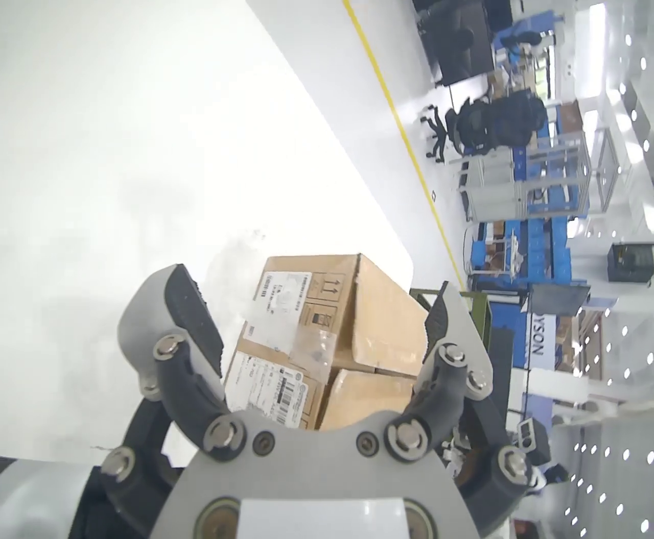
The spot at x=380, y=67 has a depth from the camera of 1.90 m.
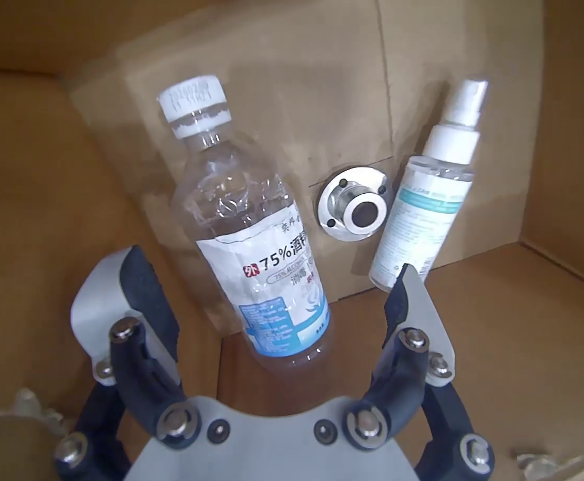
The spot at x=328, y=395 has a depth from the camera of 0.16 m.
